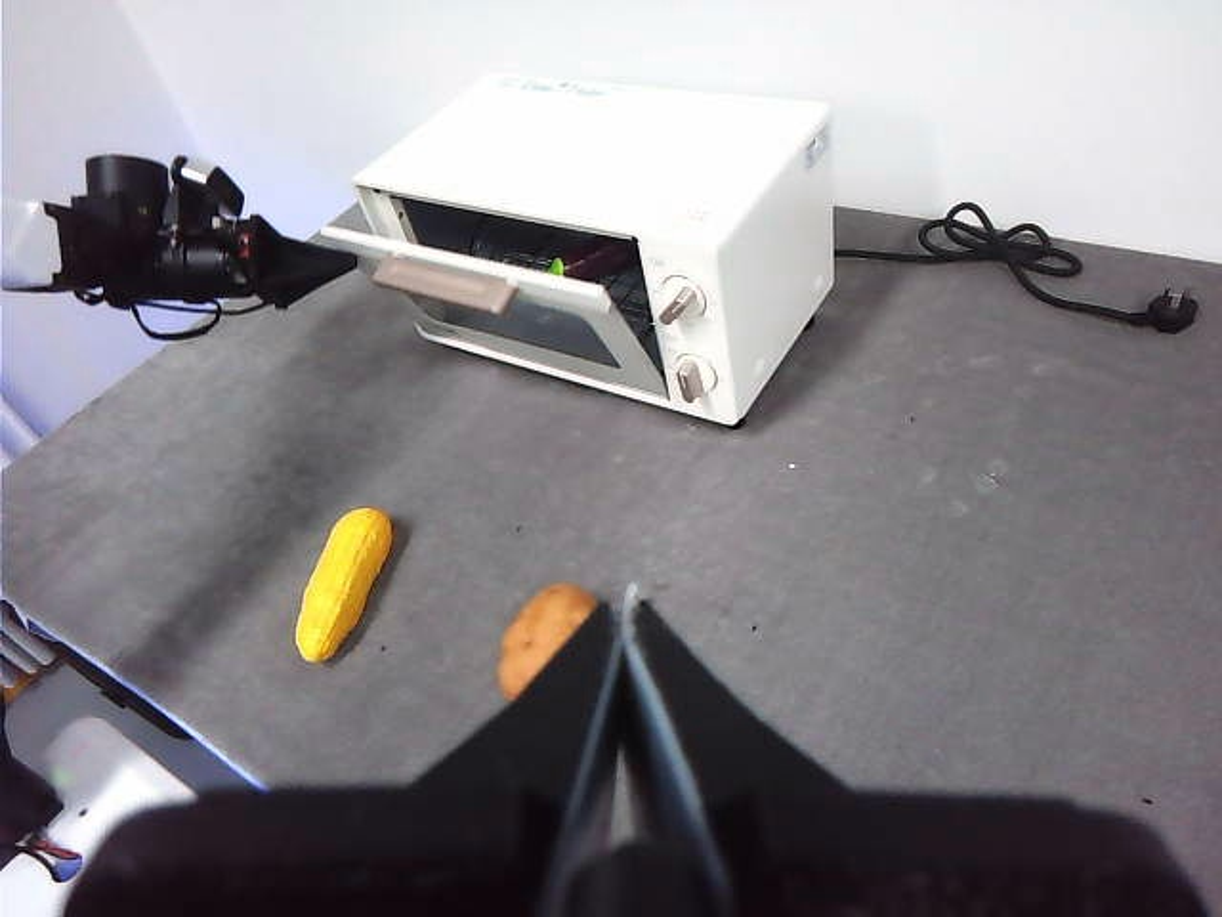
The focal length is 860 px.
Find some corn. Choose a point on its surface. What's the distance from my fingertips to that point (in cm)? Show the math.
Where the fingertips would meet: pixel (625, 621), depth: about 13.4 cm
Corn: pixel (358, 543), depth: about 67.9 cm
Ahead = object depth - fingertip depth = 67.9 - 13.4 = 54.5 cm
Right of the fingertips: about -21.1 cm
Down from the fingertips: about 4.3 cm
Total distance = sqrt(ahead^2 + right^2 + down^2) = sqrt(54.5^2 + (-21.1)^2 + 4.3^2) = 58.6 cm
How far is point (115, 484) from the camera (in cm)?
83.6
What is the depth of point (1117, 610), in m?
0.57
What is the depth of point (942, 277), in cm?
83.2
